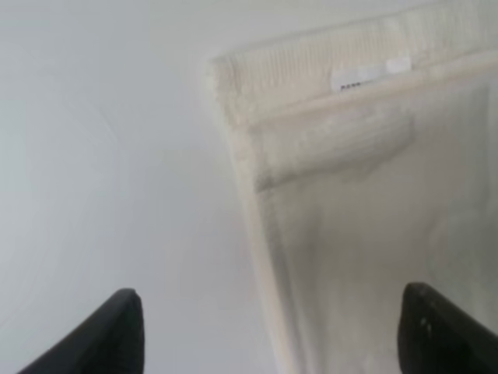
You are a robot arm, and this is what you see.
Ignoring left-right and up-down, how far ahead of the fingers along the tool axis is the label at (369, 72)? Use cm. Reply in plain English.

Along the tool axis, the label at (369, 72) sits beyond the tool tip by 7 centimetres.

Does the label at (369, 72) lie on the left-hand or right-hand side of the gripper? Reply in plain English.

Relative to the gripper, the label at (369, 72) is on the right.

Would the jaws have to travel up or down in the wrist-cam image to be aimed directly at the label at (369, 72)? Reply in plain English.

To face the label at (369, 72) head-on, the arm should shift in its camera frame up.

